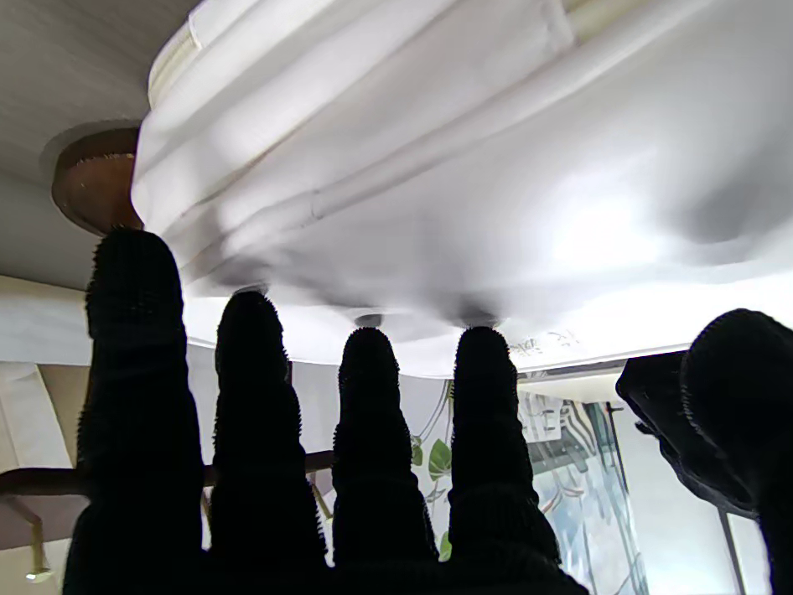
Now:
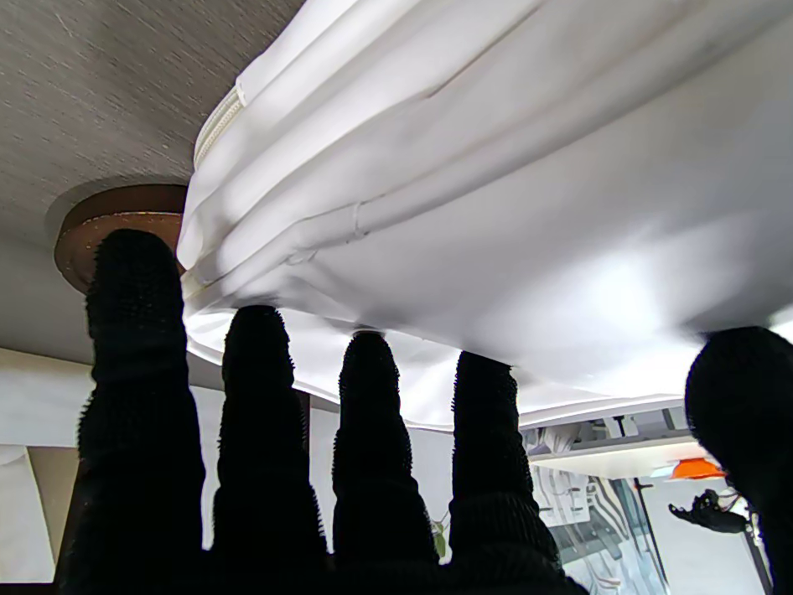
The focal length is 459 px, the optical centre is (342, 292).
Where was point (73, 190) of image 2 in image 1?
[65, 133]
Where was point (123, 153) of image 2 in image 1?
[109, 100]
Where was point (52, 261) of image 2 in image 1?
[49, 198]
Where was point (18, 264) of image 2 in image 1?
[18, 199]
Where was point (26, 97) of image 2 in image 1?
[17, 50]
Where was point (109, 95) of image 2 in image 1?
[93, 48]
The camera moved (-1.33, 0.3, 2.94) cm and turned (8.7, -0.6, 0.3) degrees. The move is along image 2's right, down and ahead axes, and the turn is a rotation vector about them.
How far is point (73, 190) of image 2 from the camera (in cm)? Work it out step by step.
In image 1: (65, 133)
Lens distortion: small
With the camera's turn undone = (65, 133) rotated by (-8.7, 0.6, -0.3) degrees = (82, 210)
Parallax in y = 210 - 190 = 20 px
Pixels from centre = 210 - 292 = -82 px
Depth = (focal length * move down - pixels from centre * move ahead) / parallax = (459 * 0.3 - (-82) * 2.94) / 20 = (137.7 - (-241.08)) / 20 = 378.78 / 20 = 18.9 cm
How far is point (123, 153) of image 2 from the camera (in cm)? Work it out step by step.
In image 1: (109, 100)
Lens distortion: small
With the camera's turn undone = (109, 100) rotated by (-8.7, 0.6, -0.3) degrees = (125, 179)
Parallax in y = 179 - 153 = 26 px
Pixels from centre = 179 - 292 = -113 px
Depth = (focal length * move down - pixels from centre * move ahead) / parallax = (459 * 0.3 - (-113) * 2.94) / 26 = (137.7 - (-332.22)) / 26 = 469.92 / 26 = 18.1 cm
